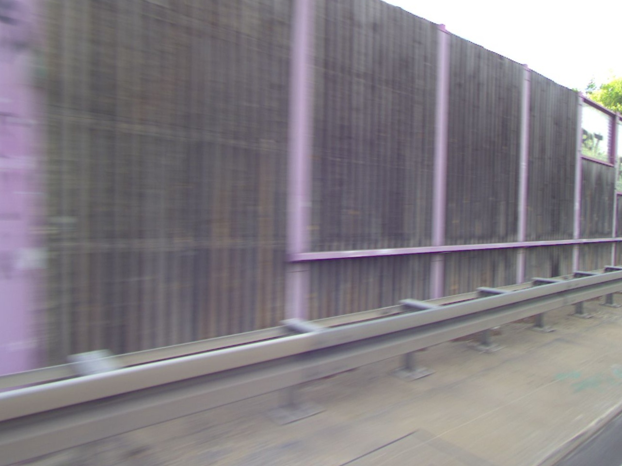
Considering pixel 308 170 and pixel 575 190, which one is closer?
pixel 308 170

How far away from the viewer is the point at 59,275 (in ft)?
9.16

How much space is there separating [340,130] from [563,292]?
3412 millimetres

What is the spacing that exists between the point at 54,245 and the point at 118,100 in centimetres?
92

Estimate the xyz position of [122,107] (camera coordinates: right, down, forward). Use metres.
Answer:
(-1.15, -0.74, 2.93)

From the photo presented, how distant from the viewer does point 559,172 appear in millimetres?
7273

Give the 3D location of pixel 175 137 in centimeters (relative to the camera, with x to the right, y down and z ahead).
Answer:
(-91, -62, 323)

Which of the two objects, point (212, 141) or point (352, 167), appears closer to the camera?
point (212, 141)

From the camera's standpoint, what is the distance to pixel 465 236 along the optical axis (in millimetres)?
5647

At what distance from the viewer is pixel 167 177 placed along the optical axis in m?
3.18

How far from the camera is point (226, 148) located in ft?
11.5

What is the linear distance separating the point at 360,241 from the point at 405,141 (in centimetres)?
114

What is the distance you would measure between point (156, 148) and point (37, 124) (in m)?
0.68

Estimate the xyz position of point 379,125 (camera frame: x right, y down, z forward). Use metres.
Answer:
(0.65, -0.98, 4.53)

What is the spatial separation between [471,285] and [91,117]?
4.55m

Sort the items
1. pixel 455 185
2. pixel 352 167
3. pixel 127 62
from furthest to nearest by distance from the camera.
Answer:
pixel 455 185
pixel 352 167
pixel 127 62

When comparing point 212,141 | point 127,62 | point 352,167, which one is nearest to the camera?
point 127,62

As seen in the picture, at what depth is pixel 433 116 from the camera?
5103mm

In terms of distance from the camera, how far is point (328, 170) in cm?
417

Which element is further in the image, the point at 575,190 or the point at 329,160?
the point at 575,190

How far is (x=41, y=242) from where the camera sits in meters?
2.69

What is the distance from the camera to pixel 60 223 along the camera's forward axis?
2.75m

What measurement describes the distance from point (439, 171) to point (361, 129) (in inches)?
51.5
